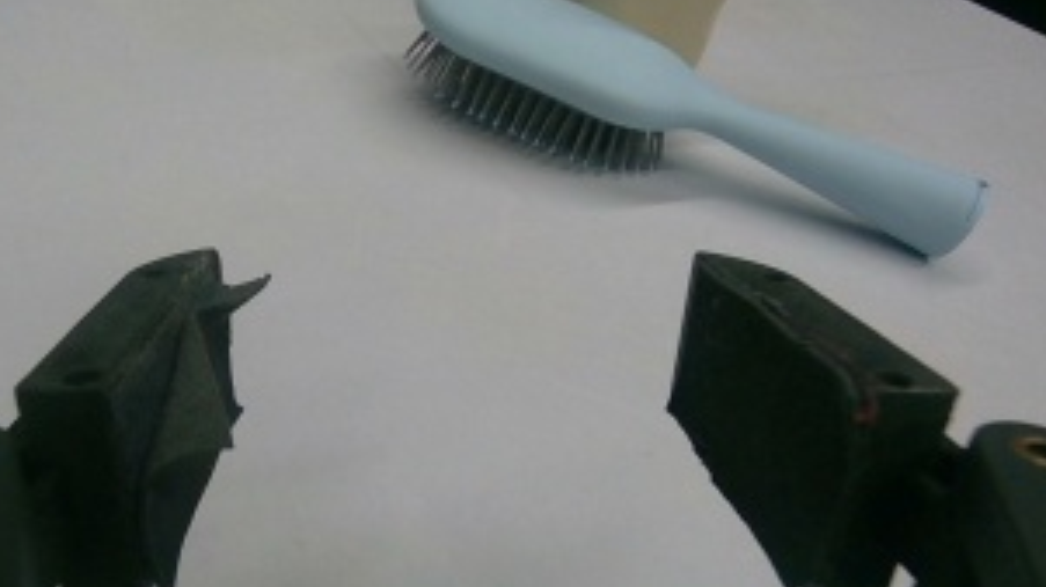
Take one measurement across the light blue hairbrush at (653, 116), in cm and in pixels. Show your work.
Real size ≈ 21.0 cm
Endpoints: (421, 20), (957, 243)
Size in pixels = √((957 − 421)² + (243 − 20)²) = 581 px
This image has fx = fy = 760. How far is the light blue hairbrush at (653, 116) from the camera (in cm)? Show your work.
Depth = focal length × real size / size in pixels = 760 × 21.0 / 581 = 27.5 cm
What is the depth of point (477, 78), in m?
0.301
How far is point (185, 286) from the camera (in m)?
0.096
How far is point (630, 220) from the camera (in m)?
0.271
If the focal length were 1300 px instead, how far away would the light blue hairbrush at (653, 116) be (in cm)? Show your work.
Depth = focal length × real size / size in pixels = 1300 × 21.0 / 581 = 47.0 cm
